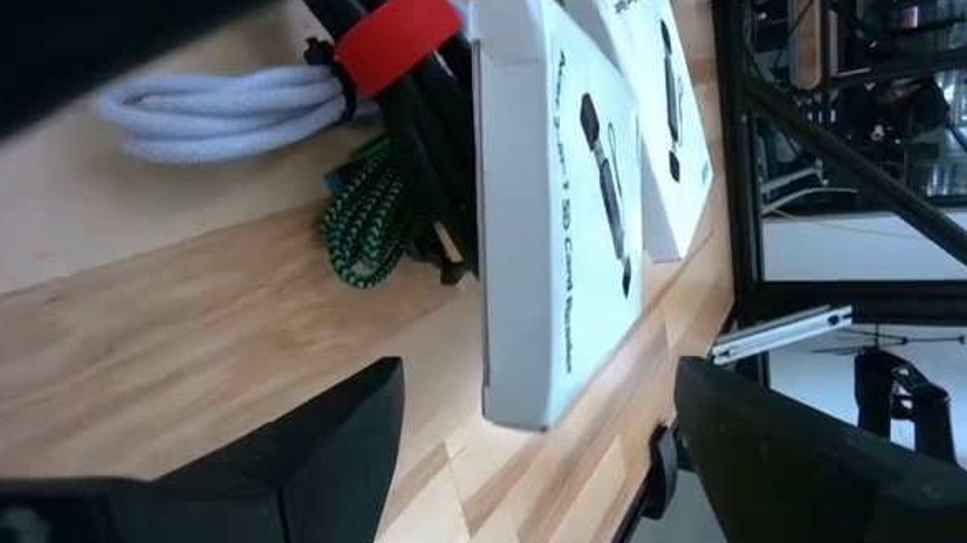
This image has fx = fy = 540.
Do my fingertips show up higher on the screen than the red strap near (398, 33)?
no

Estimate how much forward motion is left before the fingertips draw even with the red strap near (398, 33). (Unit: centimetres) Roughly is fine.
4 cm

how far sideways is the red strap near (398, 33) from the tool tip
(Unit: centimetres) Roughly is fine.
3 cm left

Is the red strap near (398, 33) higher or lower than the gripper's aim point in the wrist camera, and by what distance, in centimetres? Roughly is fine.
7 cm up

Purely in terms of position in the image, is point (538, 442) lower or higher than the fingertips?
lower

